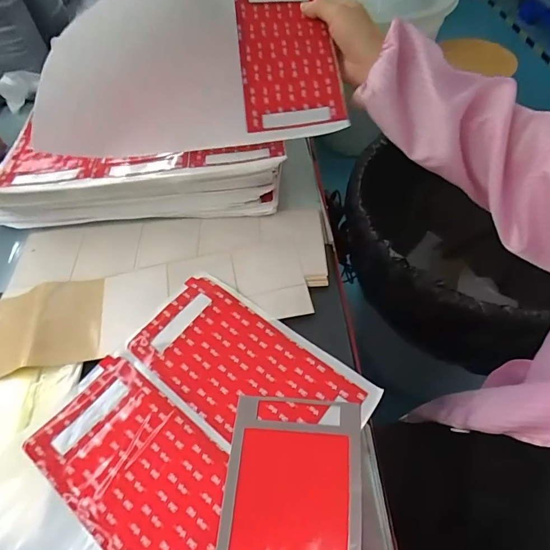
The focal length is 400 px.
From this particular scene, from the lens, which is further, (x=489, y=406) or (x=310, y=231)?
(x=310, y=231)

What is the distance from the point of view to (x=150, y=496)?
12.05 inches

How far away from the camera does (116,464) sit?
32.0 centimetres

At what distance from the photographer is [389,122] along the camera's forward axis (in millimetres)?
392

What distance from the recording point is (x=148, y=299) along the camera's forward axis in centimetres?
40.4

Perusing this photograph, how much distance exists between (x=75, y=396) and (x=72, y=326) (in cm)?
6.5

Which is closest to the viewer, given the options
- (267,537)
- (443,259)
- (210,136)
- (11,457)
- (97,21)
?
(267,537)

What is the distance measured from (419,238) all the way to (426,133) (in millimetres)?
809

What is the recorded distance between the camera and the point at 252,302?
389 millimetres

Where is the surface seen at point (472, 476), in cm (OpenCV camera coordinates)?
(23.3, 23.7, 47.5)

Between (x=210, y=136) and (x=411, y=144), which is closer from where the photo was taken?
(x=411, y=144)

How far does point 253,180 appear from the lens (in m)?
0.417

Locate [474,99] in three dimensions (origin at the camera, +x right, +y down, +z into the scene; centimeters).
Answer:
(19.5, -17.2, 38.2)

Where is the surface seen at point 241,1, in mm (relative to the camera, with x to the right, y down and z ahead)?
(-37, -303, 432)

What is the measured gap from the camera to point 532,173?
36.2cm

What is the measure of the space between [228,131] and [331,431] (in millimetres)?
466

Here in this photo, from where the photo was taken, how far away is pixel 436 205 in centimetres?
109.7

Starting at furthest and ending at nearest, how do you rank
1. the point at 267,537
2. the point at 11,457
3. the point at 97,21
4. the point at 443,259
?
the point at 443,259 → the point at 97,21 → the point at 11,457 → the point at 267,537

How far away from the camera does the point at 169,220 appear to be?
45.8cm

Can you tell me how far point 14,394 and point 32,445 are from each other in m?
0.051

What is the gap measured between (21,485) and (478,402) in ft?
1.307

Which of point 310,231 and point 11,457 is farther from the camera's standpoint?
point 310,231

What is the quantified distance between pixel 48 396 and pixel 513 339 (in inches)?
24.58
